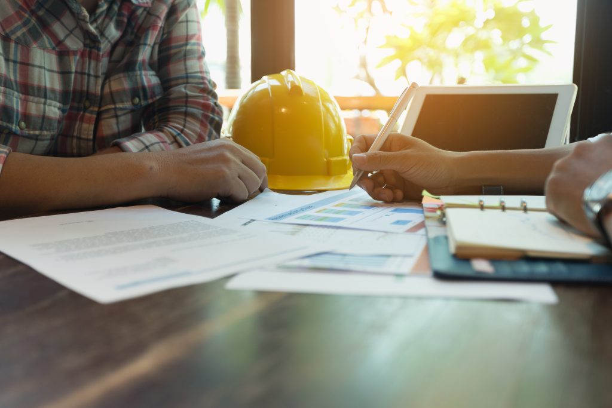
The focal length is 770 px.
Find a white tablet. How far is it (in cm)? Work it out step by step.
Location: (490, 116)
Opposite edges: (404, 119), (571, 112)
Size in the image = √((571 − 404)² + (119 − 112)²) = 167 px
Actual size ≈ 23.0 cm
Distance = focal length × actual size / size in the image = 770 × 23.0 / 167 = 106.0 cm
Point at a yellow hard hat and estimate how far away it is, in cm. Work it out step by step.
Location: (294, 133)
Opposite edges: (248, 89), (348, 186)
Size in the image = √((348 − 248)² + (186 − 89)²) = 139 px
Actual size ≈ 20.2 cm
Distance = focal length × actual size / size in the image = 770 × 20.2 / 139 = 111.9 cm
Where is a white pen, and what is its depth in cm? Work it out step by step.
Location: (388, 125)
Opposite edges: (349, 188), (414, 82)
Size in the image = √((414 − 349)² + (188 − 82)²) = 124 px
Actual size ≈ 15.6 cm
Distance = focal length × actual size / size in the image = 770 × 15.6 / 124 = 96.9 cm
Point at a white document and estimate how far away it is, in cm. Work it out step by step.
Location: (389, 285)
Opposite edges: (230, 281), (554, 293)
Size in the image = √((554 − 230)² + (293 − 281)²) = 324 px
Actual size ≈ 26.4 cm
Distance = focal length × actual size / size in the image = 770 × 26.4 / 324 = 62.7 cm
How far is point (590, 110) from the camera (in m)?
1.40
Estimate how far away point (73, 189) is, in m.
0.88
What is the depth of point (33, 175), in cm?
87.8
